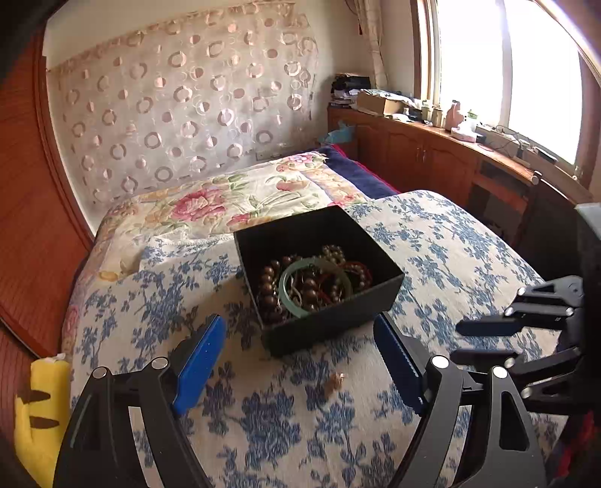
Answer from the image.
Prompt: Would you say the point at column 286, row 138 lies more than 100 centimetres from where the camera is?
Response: Yes.

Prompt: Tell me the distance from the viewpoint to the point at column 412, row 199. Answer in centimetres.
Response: Roughly 39.4 centimetres.

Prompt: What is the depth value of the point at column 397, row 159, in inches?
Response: 56.9 inches, roughly.

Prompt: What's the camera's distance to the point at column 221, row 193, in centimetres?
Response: 107.0 centimetres, roughly.

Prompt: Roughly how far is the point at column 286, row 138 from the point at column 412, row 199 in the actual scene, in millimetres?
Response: Straight line: 1825 millimetres.

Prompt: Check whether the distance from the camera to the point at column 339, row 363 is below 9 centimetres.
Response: No.

